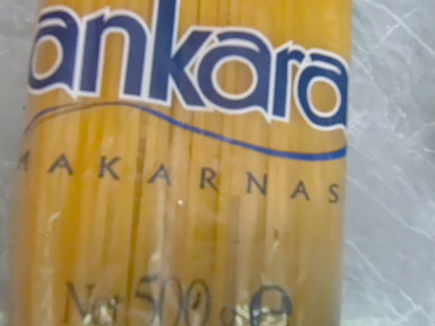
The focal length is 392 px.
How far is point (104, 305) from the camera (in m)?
0.072
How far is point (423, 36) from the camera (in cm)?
12.1
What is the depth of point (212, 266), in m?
0.076
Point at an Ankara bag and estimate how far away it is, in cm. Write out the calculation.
Position in the image: (190, 159)
Edge pixels: (23, 136), (345, 155)
Apparent span = sqrt((345 - 23)^2 + (155 - 136)^2) = 323 px
Actual span ≈ 6.9 cm
Distance = focal length * actual span / apparent span = 392 * 6.9 / 323 = 8.4 cm
